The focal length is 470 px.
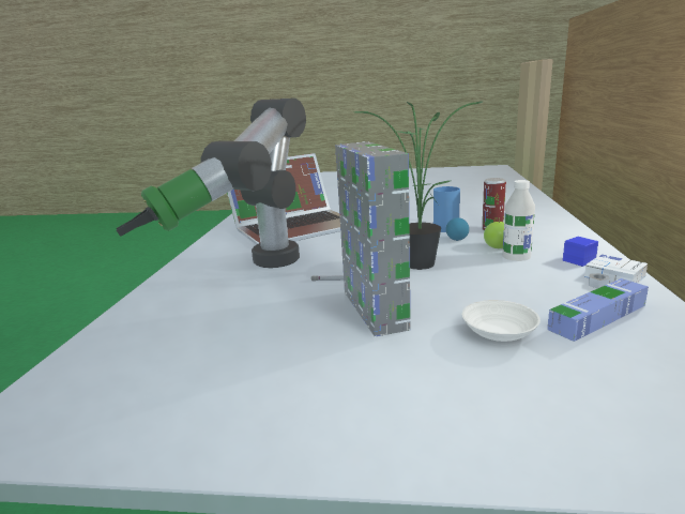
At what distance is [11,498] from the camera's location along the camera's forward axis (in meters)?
0.512

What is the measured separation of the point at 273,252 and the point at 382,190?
1.483 ft

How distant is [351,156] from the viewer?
726mm

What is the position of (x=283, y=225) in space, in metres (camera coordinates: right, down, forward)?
(-0.135, -0.072, 1.067)

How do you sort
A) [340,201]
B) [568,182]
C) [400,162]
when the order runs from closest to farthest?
[400,162] → [340,201] → [568,182]

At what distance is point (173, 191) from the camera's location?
2.520 ft

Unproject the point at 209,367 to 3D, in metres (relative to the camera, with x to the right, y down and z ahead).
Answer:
(-0.196, 0.163, 0.692)

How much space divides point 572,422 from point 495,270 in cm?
46.8

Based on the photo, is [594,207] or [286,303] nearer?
[286,303]

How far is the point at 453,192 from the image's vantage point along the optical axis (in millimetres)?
1201

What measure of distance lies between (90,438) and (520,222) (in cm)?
84.8

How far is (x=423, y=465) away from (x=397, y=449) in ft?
0.113

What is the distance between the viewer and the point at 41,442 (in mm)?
560

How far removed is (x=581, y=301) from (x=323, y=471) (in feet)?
1.616

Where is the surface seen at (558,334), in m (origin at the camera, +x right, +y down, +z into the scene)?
(0.330, 0.119, 0.720)

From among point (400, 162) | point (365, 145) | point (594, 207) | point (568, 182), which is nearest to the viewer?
point (400, 162)

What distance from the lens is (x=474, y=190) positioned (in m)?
1.684

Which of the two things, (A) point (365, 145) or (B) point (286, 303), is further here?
(B) point (286, 303)

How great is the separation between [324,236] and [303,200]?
0.781ft

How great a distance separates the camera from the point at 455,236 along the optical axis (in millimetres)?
1142

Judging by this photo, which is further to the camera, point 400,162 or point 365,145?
point 365,145

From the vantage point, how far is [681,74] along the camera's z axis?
1154 millimetres

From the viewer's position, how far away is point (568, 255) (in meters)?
0.985
